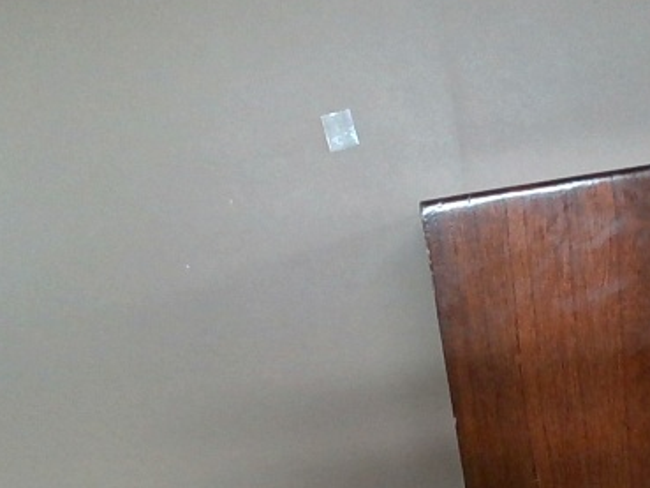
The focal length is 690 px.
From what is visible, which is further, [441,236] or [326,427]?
[326,427]

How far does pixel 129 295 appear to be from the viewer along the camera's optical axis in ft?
1.92

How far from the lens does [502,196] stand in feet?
1.10

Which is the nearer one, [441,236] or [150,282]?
[441,236]

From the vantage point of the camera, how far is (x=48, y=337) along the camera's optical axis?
23.48 inches

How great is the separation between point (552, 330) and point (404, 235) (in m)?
0.23

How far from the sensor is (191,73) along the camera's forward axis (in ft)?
1.87

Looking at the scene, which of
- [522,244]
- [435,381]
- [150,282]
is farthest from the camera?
[150,282]

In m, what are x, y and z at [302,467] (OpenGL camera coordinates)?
(-0.019, -0.187, -0.564)

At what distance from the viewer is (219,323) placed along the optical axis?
573 millimetres

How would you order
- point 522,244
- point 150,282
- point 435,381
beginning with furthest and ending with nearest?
point 150,282 → point 435,381 → point 522,244

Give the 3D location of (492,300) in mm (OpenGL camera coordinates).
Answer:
(84, -28, -334)

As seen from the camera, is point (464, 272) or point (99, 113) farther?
point (99, 113)

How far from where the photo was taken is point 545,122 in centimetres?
52.7

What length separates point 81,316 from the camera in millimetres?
591

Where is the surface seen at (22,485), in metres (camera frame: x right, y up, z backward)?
(-0.256, -0.206, -0.604)

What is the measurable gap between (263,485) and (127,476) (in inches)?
4.55

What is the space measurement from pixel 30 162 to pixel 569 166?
1.421ft

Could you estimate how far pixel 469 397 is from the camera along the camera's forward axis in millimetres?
337

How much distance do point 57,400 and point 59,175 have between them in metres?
0.19

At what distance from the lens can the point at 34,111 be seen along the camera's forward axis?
59.2 cm

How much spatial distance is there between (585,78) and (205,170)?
0.31 metres

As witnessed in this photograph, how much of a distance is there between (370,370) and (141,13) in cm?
33.6
